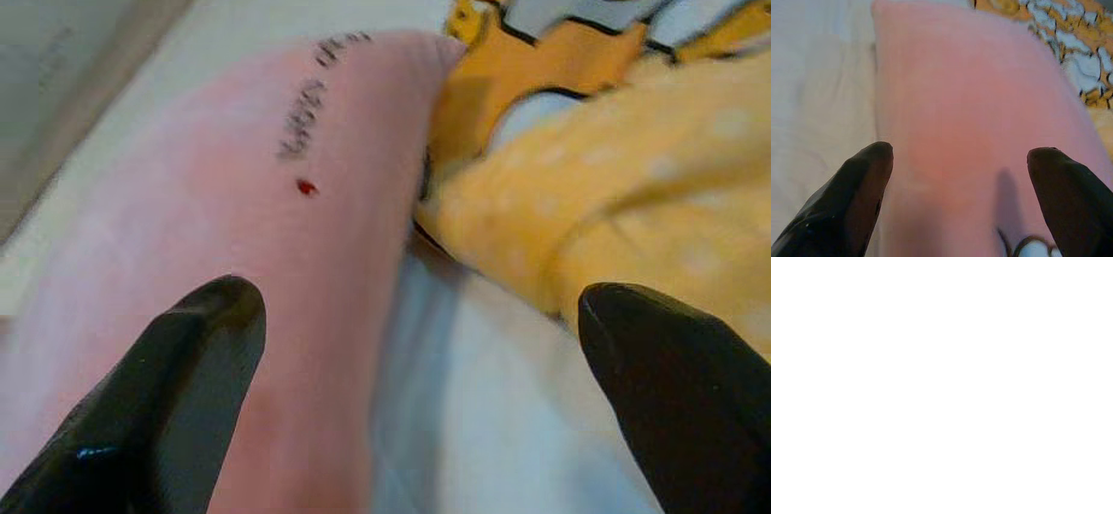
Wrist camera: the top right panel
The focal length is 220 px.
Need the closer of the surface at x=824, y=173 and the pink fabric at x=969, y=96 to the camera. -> Going with the pink fabric at x=969, y=96.
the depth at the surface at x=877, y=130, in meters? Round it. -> It's 0.27 meters away.
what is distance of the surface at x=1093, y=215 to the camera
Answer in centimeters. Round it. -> Maybe 6 centimeters.
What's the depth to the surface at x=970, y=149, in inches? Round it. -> About 6 inches.
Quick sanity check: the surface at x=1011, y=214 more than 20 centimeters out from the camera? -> no
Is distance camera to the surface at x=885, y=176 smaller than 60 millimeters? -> no
